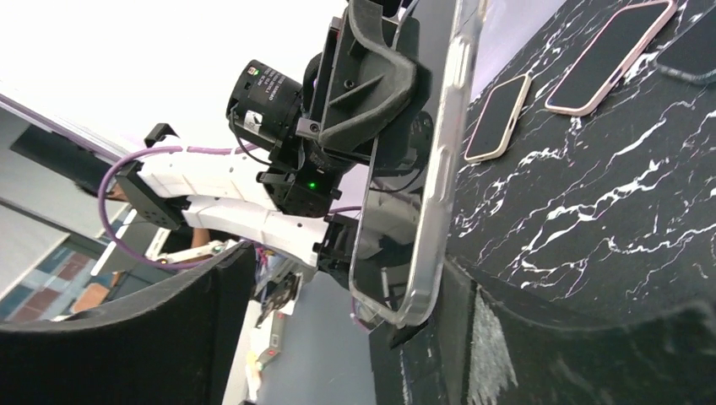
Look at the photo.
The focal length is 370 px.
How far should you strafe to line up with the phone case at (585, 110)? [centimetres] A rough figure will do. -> 27 centimetres right
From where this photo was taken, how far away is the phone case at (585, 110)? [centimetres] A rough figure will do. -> 42 centimetres
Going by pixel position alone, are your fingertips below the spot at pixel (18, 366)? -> no
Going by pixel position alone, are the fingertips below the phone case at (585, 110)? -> yes
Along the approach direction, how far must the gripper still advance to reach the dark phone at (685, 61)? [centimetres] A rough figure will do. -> 24 centimetres
